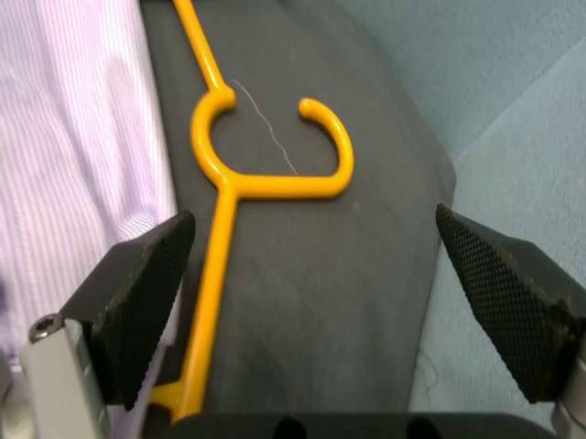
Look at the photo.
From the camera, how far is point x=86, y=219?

~13.2cm

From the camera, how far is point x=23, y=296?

~11.4cm

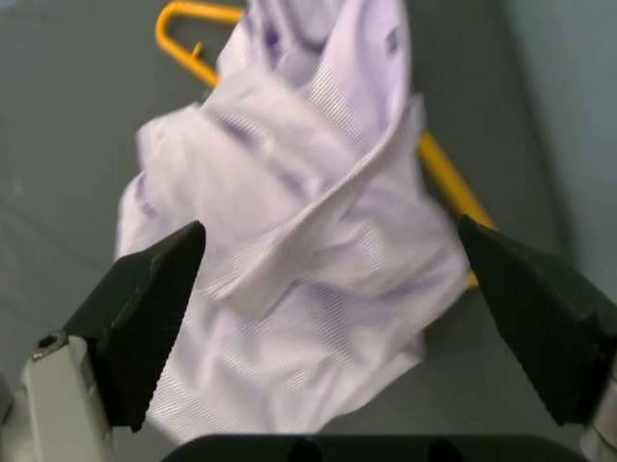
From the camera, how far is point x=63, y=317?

~35.6cm

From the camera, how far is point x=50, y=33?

~46.0cm

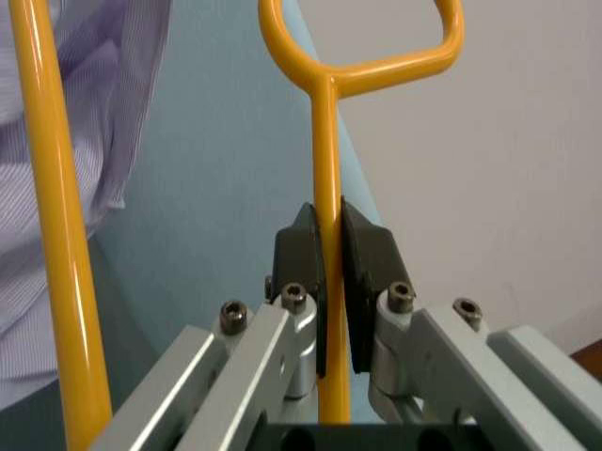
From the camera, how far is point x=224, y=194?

~42.6cm

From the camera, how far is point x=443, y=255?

~50.7cm

